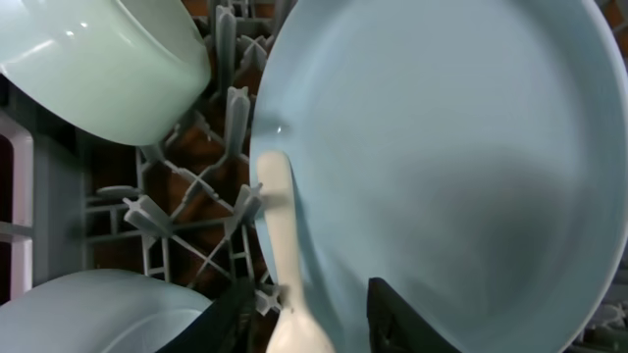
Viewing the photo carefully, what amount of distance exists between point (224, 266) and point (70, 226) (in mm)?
93

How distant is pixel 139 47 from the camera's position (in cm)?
13.5

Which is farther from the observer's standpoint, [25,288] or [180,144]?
[180,144]

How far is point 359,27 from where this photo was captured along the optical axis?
165 millimetres

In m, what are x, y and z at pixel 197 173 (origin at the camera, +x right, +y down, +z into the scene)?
(-0.083, -0.002, 0.234)

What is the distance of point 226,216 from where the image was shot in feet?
0.741

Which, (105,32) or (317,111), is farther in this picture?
(317,111)

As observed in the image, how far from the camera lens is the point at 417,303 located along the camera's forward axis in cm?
15.0

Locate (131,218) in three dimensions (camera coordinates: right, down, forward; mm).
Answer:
(-81, 19, 143)

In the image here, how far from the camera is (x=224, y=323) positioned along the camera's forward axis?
0.214 ft

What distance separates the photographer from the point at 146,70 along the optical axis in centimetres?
14.1

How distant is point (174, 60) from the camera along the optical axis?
5.90 inches

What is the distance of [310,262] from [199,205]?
0.308 ft

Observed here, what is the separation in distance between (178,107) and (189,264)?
105 millimetres

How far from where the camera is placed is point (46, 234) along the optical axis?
158 millimetres

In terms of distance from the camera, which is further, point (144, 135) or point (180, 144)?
point (180, 144)

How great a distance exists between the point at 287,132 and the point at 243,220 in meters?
0.066
